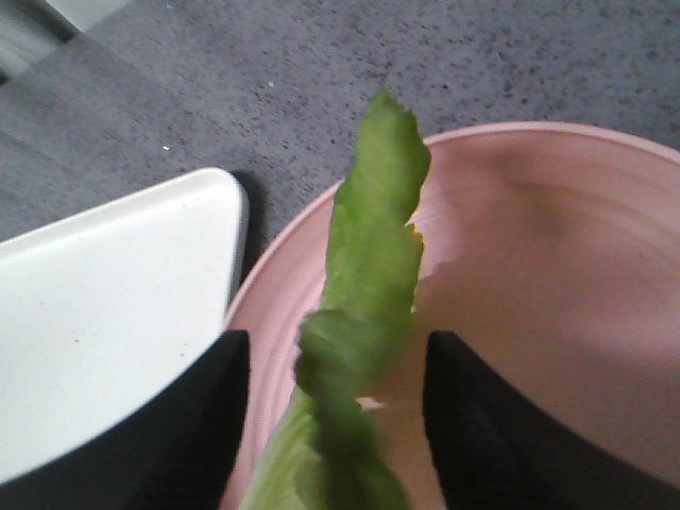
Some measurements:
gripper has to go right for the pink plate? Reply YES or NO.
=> YES
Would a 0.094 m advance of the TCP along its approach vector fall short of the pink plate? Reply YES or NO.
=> NO
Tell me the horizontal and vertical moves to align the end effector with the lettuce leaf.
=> 0.004 m to the left; 0.014 m down
